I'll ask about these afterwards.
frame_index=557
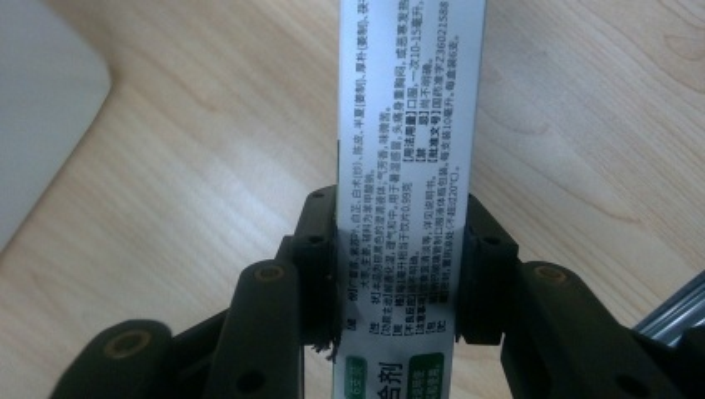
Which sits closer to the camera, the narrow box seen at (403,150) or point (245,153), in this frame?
the narrow box seen at (403,150)
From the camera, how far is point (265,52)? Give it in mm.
roughly 156 millimetres
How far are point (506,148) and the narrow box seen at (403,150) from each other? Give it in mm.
roughly 104 millimetres
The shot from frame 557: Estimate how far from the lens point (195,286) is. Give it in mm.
roughly 183 millimetres
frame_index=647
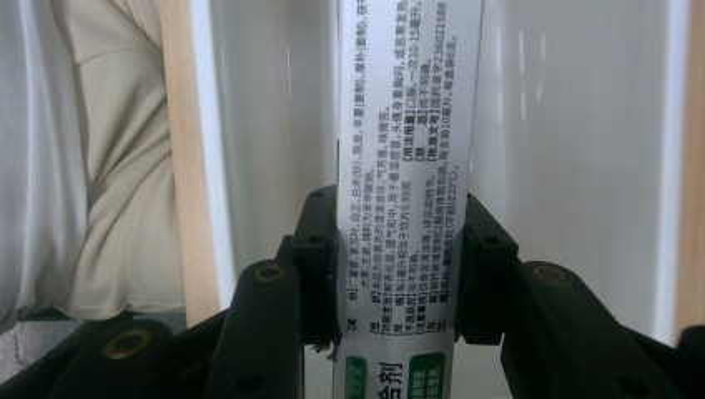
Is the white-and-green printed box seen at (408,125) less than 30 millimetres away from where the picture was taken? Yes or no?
no
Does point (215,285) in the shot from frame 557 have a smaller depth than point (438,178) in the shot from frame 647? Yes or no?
no
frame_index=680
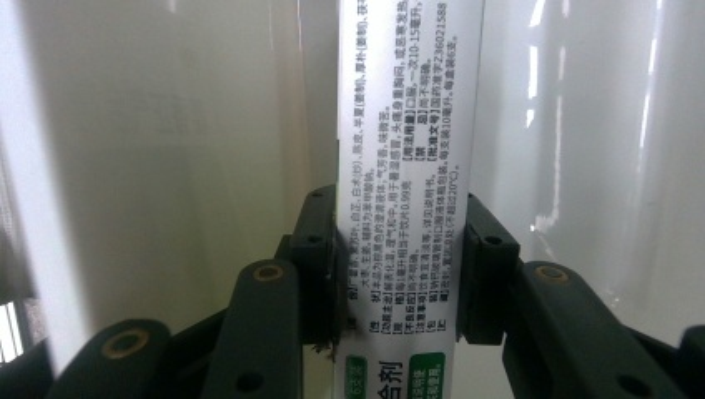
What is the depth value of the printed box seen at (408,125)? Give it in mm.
roughly 77 millimetres
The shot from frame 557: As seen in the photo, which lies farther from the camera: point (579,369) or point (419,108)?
point (419,108)
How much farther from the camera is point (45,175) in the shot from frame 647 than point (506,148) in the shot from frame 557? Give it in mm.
104 millimetres
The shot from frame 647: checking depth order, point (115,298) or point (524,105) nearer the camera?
point (524,105)
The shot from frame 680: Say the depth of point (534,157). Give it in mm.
roughly 164 millimetres
